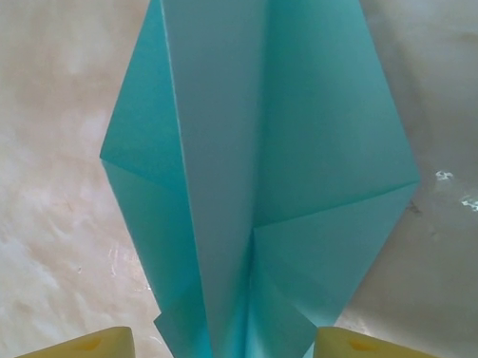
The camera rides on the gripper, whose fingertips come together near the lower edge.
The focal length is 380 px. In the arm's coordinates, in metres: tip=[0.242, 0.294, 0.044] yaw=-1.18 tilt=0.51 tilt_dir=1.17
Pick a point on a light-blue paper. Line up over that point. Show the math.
Light-blue paper: at (257, 157)
Going straight down, the gripper lands at: (238, 327)
Offset right in the picture ≈ 0.001 m
Offset up in the picture ≈ 0.047 m
Picture right, in the arm's axes = (cos(yaw), sin(yaw)) = (cos(-1.18), sin(-1.18)) = (0.381, -0.925)
Picture up, in the arm's axes = (-sin(yaw), cos(yaw)) = (0.925, 0.381)
Move = offset right · picture right + offset up · picture up = 0.001 · (0.381, -0.925) + 0.047 · (0.925, 0.381) = (0.044, 0.017) m
Target = tip + move = (0.242, 0.294) + (0.044, 0.017) = (0.286, 0.311) m
Distance to move = √(0.044² + 0.017²) = 0.047 m
Lined up before the move (within 0.02 m)? 0.047 ≥ 0.02, so no
